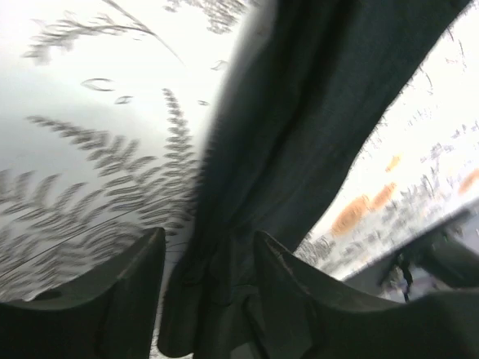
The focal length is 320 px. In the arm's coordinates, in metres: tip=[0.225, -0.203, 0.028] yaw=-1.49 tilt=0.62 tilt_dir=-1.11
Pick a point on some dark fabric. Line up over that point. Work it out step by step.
Dark fabric: pixel (338, 59)
Spot straight below the gripper: (193, 220)
Gap right in the image ≈ 0.058 m
Gap up in the image ≈ 0.073 m
Image right, in the arm's axes = (cos(yaw), sin(yaw)) = (cos(-1.49), sin(-1.49)) = (0.081, -0.997)
Image up, in the arm's axes = (-sin(yaw), cos(yaw)) = (0.997, 0.081)
Move = gap right × image right + gap up × image up = 0.058 × (0.081, -0.997) + 0.073 × (0.997, 0.081) = (0.077, -0.052) m
Target = tip + move = (0.225, -0.203) + (0.077, -0.052) = (0.302, -0.255) m
Length of the move = √(0.077² + (-0.052)²) = 0.093 m
Already lined up (within 0.02 m)? 0.093 ≥ 0.02, so no
